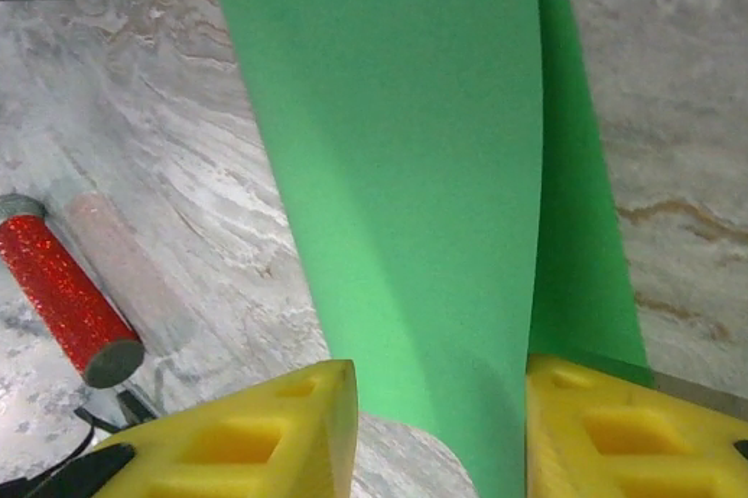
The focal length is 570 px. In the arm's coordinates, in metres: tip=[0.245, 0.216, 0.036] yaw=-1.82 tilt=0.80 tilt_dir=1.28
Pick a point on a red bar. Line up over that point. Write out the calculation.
Red bar: at (54, 287)
Going straight down, the gripper lands at: (515, 322)
Offset right in the image ≈ -0.384 m
Offset up in the image ≈ -0.167 m (measured in the arm's xy plane; from this camera angle, the point appears above the landing spot)
Image right, in the arm's axes = (cos(yaw), sin(yaw)) = (cos(-1.82), sin(-1.82)) = (-0.247, -0.969)
Image up, in the arm's axes = (-sin(yaw), cos(yaw)) = (0.969, -0.247)
Move = offset right × image right + offset up × image up = -0.384 × (-0.247, -0.969) + (-0.167) × (0.969, -0.247) = (-0.067, 0.413) m
Goal = tip + move = (0.245, 0.216) + (-0.067, 0.413) = (0.178, 0.629) m
Length of the move = √((-0.067)² + 0.413²) = 0.418 m
Lined up already (within 0.02 m)? 0.418 ≥ 0.02, so no
